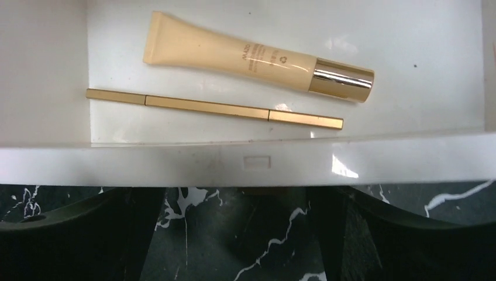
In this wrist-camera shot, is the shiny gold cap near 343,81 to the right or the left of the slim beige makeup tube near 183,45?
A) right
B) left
A
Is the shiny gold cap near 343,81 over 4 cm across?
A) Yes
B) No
B
